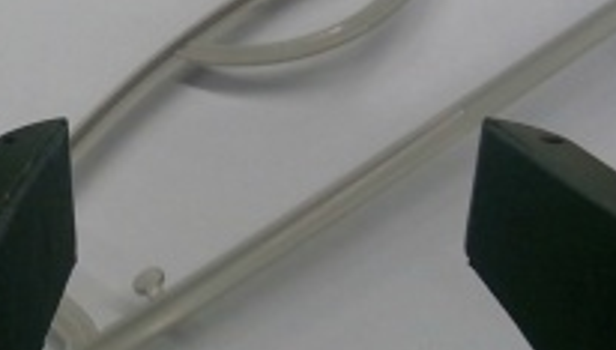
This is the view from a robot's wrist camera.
From where the picture was taken, the surface at (378, 64) is about 26.0 cm away.
The surface at (261, 288) sits deeper in the scene than the surface at (593, 189), by 13.4 cm.
The surface at (297, 70) is farther from the camera than the surface at (255, 267) by 3.6 cm.
A straight line from the surface at (255, 267) to the surface at (429, 198) would be 6.5 cm long.
